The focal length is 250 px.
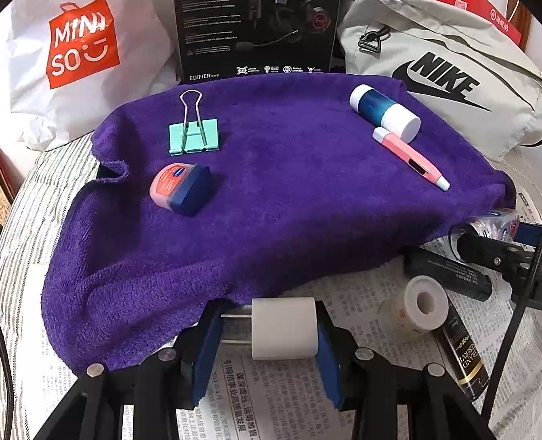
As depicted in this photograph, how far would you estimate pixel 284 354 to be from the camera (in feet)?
0.298

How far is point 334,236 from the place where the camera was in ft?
0.373

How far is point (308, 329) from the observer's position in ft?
0.309

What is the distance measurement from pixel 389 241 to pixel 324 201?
2.14 inches

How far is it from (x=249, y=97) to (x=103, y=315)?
0.235 m

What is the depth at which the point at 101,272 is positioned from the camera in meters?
0.095

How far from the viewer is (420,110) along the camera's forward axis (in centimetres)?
23.3

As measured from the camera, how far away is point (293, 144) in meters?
0.206

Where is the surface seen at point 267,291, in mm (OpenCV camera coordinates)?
(-2, 35, 117)

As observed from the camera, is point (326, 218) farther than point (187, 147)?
No

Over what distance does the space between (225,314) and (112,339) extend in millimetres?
55

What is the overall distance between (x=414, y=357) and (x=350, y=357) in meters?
0.071

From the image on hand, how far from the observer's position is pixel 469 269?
0.429ft

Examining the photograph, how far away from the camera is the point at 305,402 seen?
0.311 ft

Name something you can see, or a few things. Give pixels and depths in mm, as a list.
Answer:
- white charger [284, 328]: 94 mm

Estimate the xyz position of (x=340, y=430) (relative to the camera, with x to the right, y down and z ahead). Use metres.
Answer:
(0.035, 0.100, 0.084)

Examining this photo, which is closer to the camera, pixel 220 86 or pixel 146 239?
pixel 146 239

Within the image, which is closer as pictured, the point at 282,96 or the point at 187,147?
the point at 187,147
